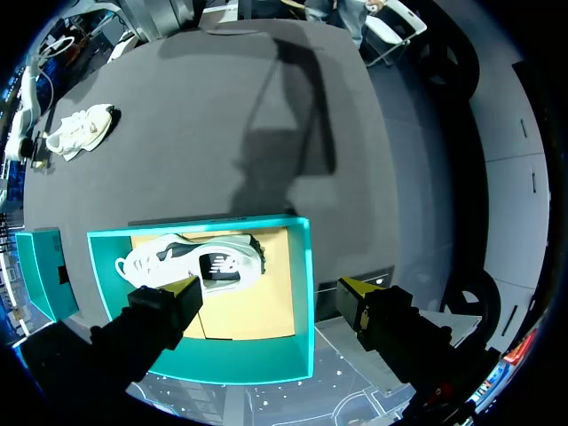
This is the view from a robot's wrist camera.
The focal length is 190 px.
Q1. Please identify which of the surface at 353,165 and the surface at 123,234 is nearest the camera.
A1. surface at 123,234

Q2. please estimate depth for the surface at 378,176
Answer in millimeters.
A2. 396

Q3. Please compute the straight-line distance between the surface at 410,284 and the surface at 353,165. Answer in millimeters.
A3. 1583

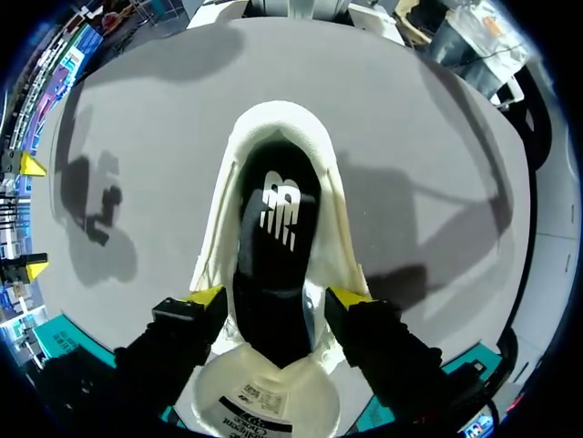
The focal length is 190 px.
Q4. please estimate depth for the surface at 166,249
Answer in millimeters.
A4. 191

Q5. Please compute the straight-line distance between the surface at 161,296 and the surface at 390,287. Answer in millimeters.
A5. 283

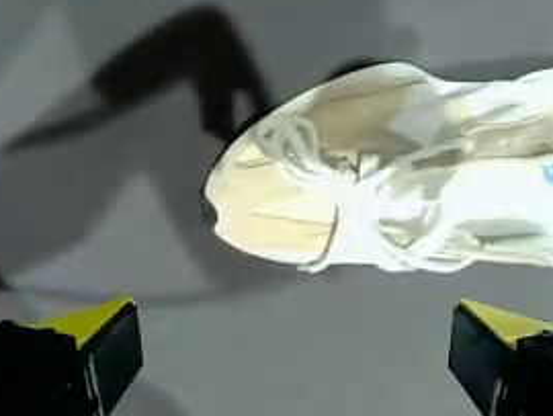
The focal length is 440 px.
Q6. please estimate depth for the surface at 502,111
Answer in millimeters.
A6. 180

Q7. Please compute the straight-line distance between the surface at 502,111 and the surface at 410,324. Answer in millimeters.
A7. 185

